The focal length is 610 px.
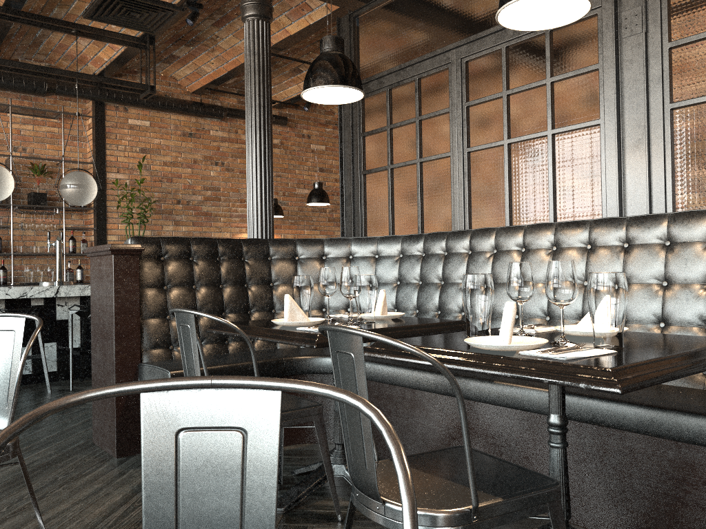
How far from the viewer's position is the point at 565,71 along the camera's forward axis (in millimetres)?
3471

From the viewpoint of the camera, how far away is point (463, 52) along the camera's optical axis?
158 inches

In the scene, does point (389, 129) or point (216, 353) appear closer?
point (216, 353)

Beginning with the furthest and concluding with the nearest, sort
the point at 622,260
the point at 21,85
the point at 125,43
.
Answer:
the point at 21,85 → the point at 125,43 → the point at 622,260

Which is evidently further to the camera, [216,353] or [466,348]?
[216,353]

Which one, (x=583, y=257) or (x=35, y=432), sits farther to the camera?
(x=35, y=432)

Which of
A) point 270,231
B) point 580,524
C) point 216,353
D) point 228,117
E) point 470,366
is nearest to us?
point 470,366

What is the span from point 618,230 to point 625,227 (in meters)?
0.03

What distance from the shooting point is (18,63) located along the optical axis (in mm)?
5623

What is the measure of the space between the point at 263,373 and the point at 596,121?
7.45 feet

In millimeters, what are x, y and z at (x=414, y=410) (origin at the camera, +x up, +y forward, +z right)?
(-719, 3002, 303)

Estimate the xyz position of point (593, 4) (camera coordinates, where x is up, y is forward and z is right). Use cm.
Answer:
(141, 330, 130)

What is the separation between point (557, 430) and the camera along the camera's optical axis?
72.9 inches

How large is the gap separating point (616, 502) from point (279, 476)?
1.40 m

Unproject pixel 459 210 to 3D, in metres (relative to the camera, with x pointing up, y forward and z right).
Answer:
(0.36, 4.06, 0.71)

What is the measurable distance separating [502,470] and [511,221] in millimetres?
2406

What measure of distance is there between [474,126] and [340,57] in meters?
1.55

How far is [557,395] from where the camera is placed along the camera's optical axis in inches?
73.1

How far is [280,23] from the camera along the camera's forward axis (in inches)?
251

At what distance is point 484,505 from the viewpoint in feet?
4.44

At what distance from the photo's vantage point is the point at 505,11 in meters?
2.01

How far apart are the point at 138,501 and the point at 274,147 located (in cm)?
719

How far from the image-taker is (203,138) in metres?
8.56
